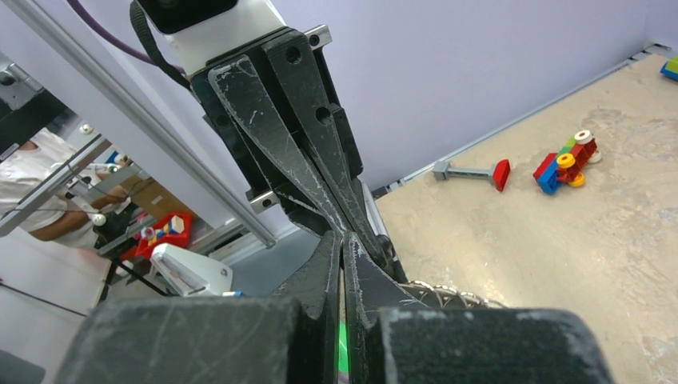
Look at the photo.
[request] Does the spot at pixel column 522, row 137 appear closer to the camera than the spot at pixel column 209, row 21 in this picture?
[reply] no
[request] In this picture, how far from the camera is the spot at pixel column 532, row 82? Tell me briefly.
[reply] The distance between the lens and the spot at pixel column 532, row 82 is 81.6 cm.
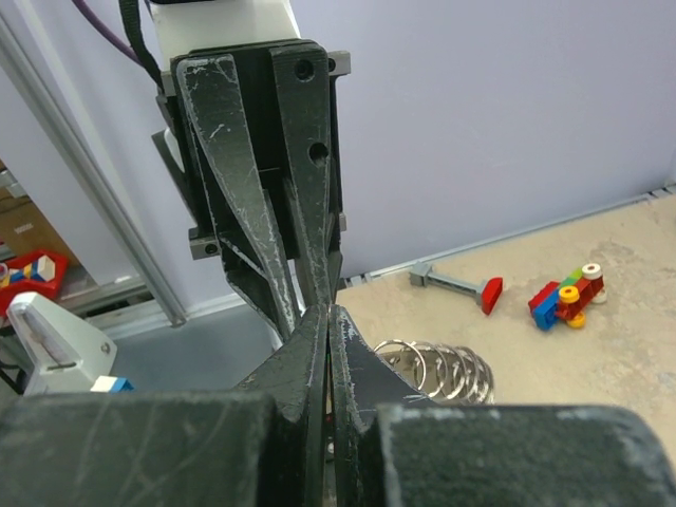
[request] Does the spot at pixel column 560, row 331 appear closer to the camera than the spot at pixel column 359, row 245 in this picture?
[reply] yes
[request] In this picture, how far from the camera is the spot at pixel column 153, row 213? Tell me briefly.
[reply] The distance between the lens and the spot at pixel column 153, row 213 is 81.5 cm.
